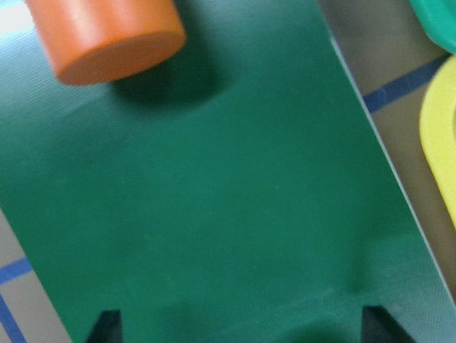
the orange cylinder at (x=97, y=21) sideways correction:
Left 43 millimeters
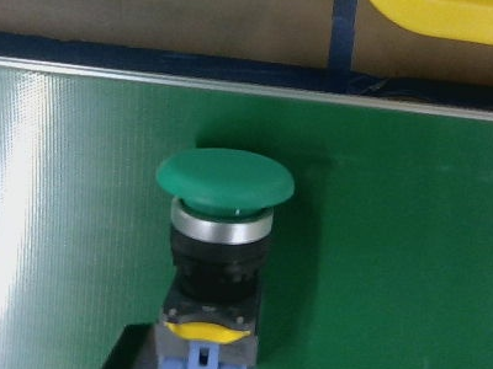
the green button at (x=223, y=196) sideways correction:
Left 28 millimeters
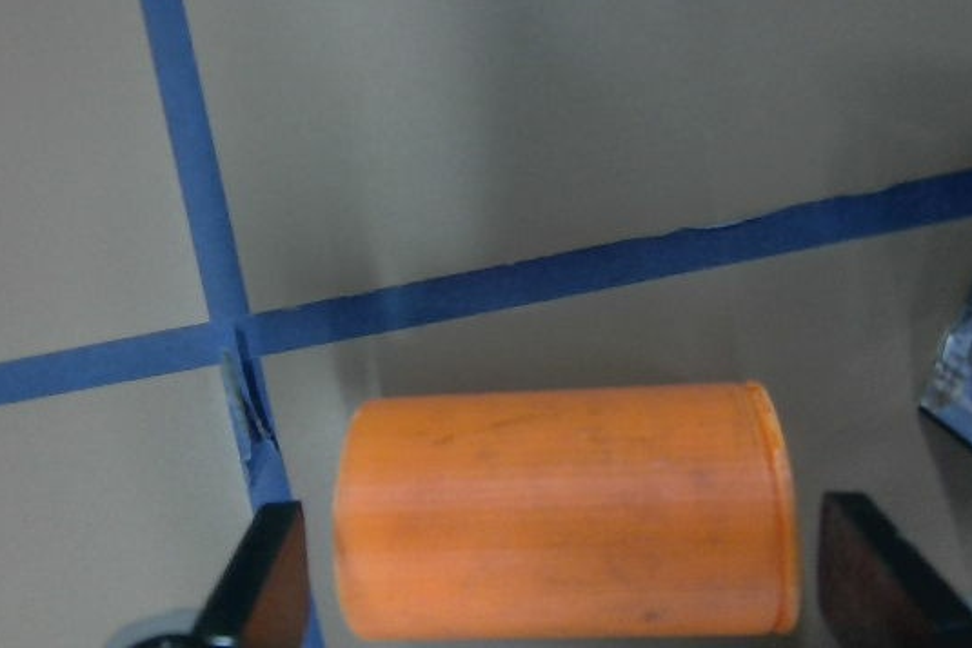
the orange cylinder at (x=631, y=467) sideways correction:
Right 13 millimeters
